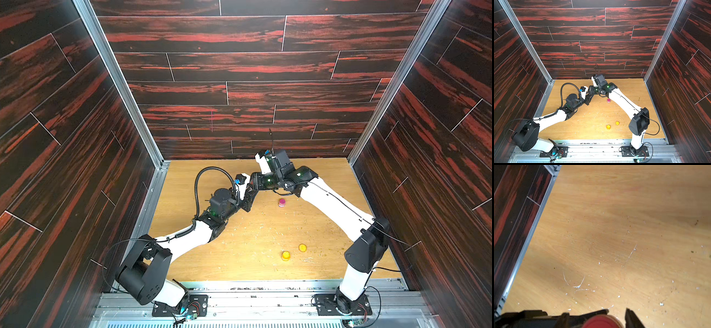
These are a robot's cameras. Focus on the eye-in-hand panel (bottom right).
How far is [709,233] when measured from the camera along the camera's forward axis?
298mm

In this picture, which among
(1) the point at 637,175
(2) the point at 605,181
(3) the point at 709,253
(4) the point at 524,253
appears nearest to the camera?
(3) the point at 709,253

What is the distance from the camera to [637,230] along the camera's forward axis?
0.359 m

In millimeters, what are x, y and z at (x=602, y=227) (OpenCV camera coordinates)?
(-1, -57, 404)

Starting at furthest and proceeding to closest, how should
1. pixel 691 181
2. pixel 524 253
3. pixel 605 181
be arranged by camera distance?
pixel 524 253 → pixel 605 181 → pixel 691 181

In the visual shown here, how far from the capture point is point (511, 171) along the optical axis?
0.501m

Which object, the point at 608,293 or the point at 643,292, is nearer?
the point at 643,292

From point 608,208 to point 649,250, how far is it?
0.183m

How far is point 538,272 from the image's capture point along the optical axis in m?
0.462

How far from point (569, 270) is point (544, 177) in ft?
1.690

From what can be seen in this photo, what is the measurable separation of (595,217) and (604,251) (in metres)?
0.124

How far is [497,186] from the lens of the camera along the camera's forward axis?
0.470 meters

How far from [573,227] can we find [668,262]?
1.062ft

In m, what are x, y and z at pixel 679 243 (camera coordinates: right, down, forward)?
(0.187, -0.007, 0.314)

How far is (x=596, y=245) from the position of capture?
39.6 cm

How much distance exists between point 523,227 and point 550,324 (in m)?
0.633

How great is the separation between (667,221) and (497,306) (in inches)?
31.86

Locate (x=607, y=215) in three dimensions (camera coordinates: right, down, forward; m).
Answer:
(0.016, -0.094, 0.407)

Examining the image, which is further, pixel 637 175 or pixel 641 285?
pixel 637 175

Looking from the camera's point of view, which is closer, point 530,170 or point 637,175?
point 637,175

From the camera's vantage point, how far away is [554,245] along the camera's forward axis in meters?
0.466

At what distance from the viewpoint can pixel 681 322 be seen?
0.901 ft

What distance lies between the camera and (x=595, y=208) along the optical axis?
1.421ft
